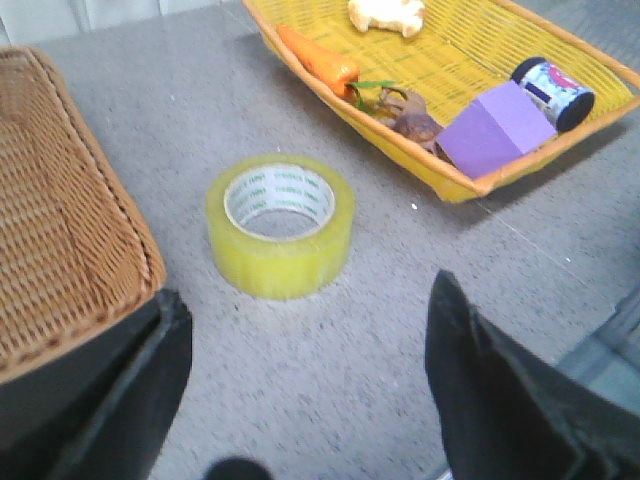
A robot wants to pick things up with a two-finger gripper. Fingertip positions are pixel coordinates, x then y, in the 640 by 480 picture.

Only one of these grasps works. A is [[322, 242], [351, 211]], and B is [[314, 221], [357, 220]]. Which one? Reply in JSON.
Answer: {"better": "B", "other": "finger_hits_object"}

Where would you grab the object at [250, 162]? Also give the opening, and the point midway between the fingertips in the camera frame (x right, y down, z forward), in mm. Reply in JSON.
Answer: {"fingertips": [[310, 227], [364, 225]], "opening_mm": 43, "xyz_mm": [13, 7, 388]}

